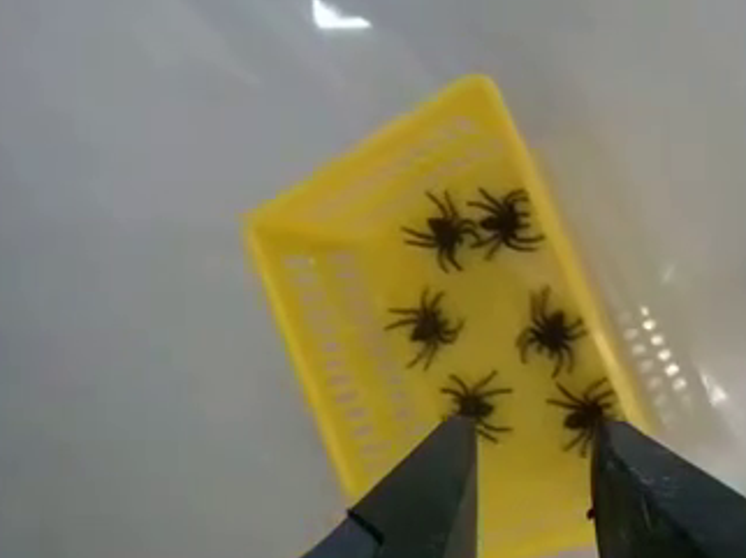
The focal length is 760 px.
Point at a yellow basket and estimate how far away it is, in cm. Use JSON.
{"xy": [341, 269], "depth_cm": 31.1}
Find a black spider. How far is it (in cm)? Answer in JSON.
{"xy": [434, 334], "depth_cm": 31.3}
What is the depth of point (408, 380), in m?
0.32
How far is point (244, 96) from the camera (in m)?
0.34
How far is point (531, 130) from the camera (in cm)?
29.1
